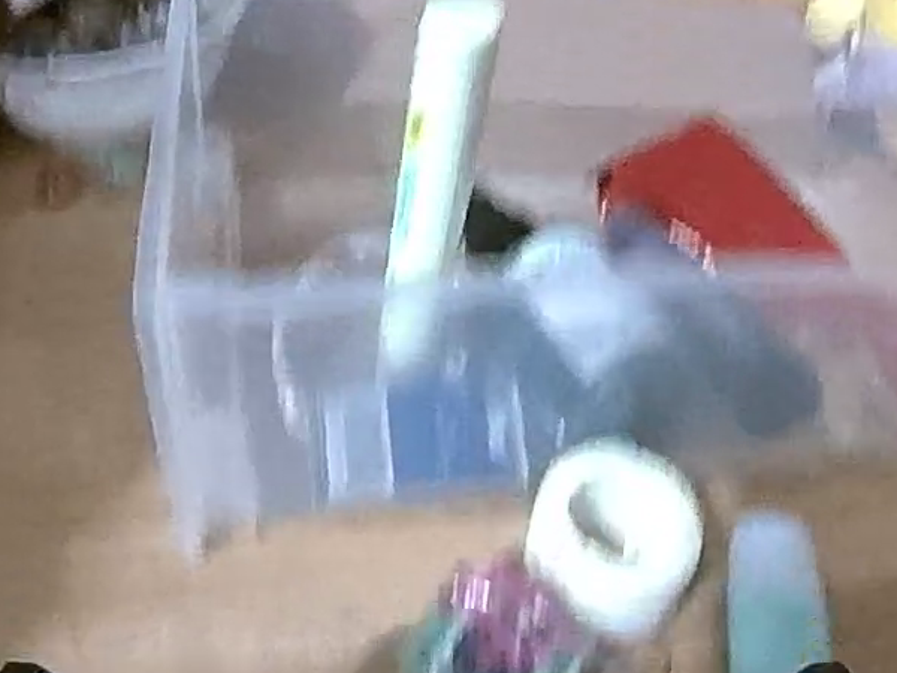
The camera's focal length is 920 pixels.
<question>How wide should I open the fingers to get around the white tape roll at pixel (613, 530)?
(a) 7 cm
(b) 4 cm
(c) 14 cm</question>
<answer>(b) 4 cm</answer>
